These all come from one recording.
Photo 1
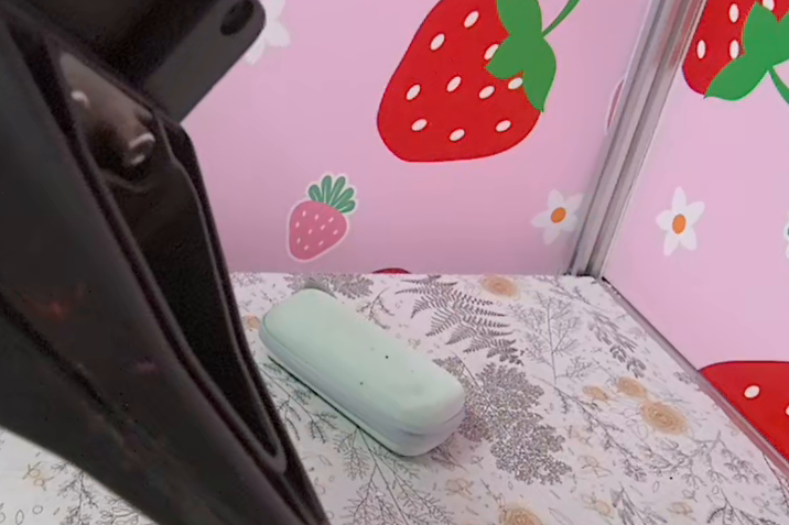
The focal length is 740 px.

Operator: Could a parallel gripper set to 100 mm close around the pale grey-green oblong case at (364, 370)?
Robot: yes
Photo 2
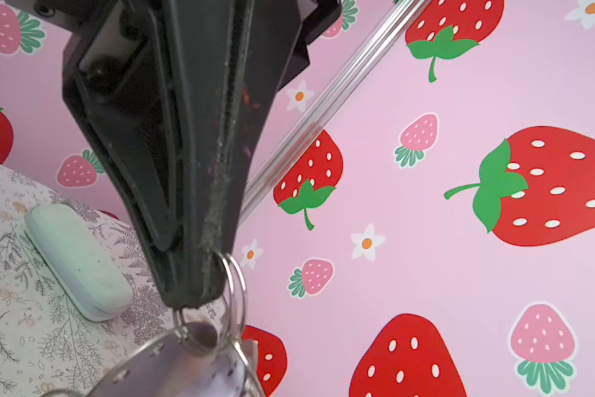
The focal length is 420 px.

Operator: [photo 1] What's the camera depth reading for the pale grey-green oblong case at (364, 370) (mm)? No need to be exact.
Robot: 546 mm from the camera.
